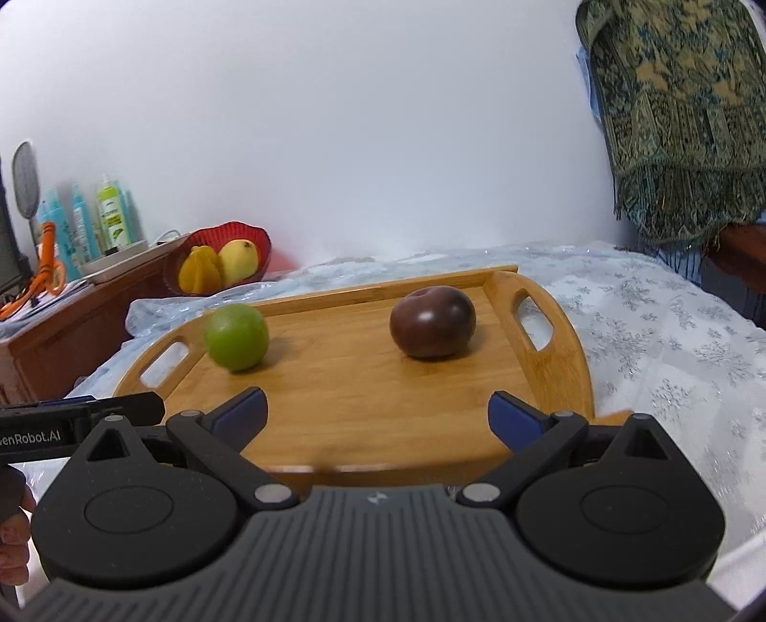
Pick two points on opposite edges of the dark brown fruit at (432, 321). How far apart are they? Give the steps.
Actual size ≈ 6.5 cm
Edges: (390, 327), (475, 317)
Apparent size = sqrt((475 - 390)^2 + (327 - 317)^2) = 86 px
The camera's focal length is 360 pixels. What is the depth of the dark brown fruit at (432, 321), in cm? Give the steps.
Depth = focal length * actual size / apparent size = 360 * 6.5 / 86 = 27.2 cm
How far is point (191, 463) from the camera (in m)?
0.069
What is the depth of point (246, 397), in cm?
11.3
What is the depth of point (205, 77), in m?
0.619
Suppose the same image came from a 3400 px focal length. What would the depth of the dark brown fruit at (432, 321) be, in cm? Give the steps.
Depth = focal length * actual size / apparent size = 3400 * 6.5 / 86 = 257.0 cm
